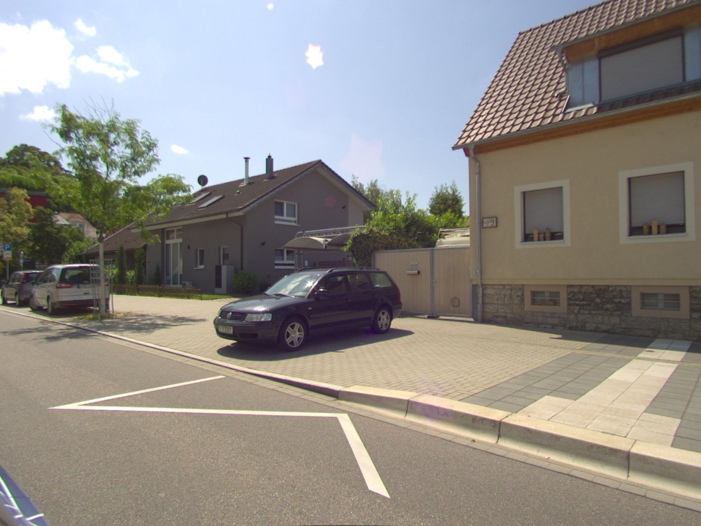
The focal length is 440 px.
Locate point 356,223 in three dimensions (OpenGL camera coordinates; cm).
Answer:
(48, 283, -3214)

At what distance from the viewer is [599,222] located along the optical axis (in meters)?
10.2

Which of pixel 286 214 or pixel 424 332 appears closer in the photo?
pixel 424 332

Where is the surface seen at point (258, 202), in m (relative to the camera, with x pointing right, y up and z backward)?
(-5.30, 3.39, -24.97)

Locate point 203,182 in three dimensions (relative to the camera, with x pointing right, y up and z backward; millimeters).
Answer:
(-12170, 6469, -35937)

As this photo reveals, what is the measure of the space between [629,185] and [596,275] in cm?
206

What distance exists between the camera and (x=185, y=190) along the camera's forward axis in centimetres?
1466

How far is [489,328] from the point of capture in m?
11.9

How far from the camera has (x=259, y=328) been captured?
7431mm

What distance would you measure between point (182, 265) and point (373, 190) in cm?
2519

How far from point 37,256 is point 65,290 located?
108 ft

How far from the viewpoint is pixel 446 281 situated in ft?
42.1

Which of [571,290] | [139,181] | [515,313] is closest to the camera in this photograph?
[571,290]

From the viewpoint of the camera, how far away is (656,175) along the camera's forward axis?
9.43 m

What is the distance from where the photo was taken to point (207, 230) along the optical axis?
89.1 ft

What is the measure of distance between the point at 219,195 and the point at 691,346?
30578mm

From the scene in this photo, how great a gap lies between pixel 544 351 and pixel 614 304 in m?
2.53

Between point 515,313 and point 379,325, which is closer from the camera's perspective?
point 379,325

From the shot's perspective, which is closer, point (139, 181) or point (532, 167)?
point (532, 167)

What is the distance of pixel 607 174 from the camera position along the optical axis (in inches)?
396

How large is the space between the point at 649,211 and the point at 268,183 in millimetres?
23293

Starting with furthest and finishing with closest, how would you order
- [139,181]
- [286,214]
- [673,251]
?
[286,214]
[139,181]
[673,251]

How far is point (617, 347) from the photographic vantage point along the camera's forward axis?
9.21 metres
